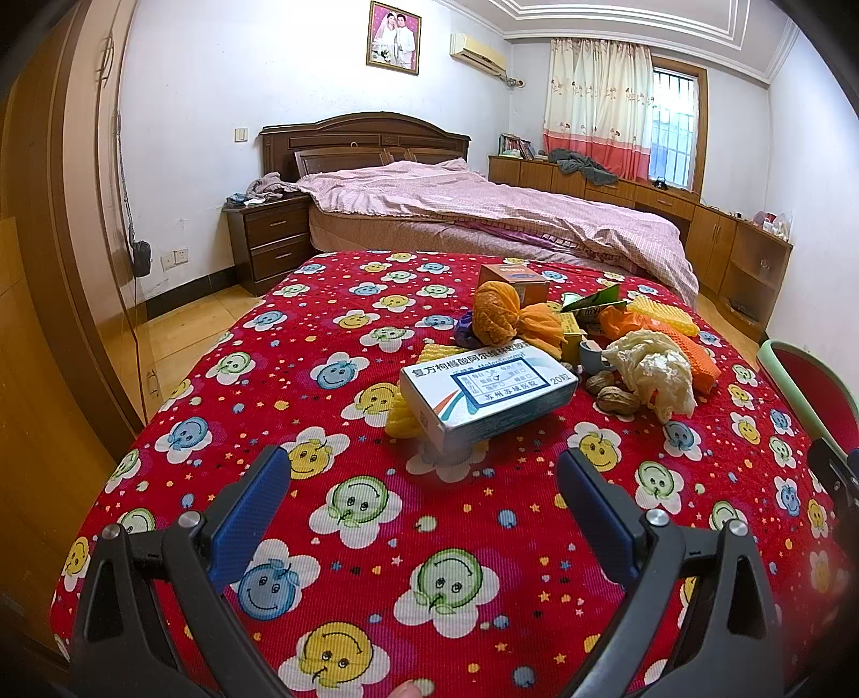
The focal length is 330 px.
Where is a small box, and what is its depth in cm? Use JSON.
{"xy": [532, 289], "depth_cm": 26.6}
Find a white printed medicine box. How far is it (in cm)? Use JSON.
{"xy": [466, 398], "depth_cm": 15.7}
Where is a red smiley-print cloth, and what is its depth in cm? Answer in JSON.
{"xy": [389, 571], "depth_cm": 11.4}
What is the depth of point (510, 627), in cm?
9.1
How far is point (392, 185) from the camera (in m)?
1.793
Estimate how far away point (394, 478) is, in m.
0.154
